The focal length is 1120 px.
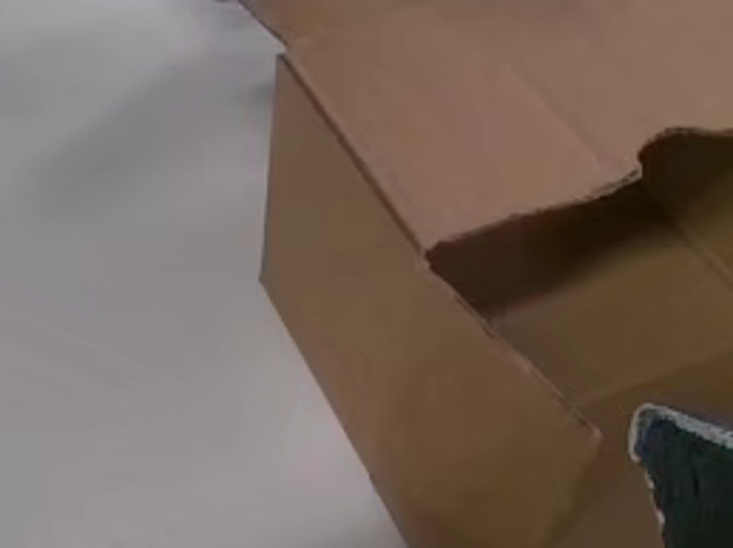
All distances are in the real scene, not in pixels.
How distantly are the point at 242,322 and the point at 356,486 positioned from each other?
5.1 cm

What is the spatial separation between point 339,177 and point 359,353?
0.038 m

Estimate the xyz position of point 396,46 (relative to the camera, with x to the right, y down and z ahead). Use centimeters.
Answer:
(0.5, -4.3, 22.3)

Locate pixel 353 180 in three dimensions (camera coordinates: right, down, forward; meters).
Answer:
(-0.003, -0.017, 0.211)

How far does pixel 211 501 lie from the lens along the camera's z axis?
0.771 ft

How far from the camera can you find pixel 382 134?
0.206 meters

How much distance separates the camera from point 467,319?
18.8 centimetres

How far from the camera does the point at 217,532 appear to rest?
0.755ft

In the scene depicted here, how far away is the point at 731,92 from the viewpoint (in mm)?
216

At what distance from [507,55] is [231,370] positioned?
0.093 m

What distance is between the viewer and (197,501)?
0.770 ft

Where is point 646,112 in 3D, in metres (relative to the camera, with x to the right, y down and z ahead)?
(0.049, -0.028, 0.212)

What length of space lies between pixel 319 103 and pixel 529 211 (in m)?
0.046

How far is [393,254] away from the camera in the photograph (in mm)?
206

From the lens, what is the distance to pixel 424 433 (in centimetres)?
21.1

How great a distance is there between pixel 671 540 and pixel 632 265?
0.174m

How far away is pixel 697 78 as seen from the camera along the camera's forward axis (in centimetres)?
21.8
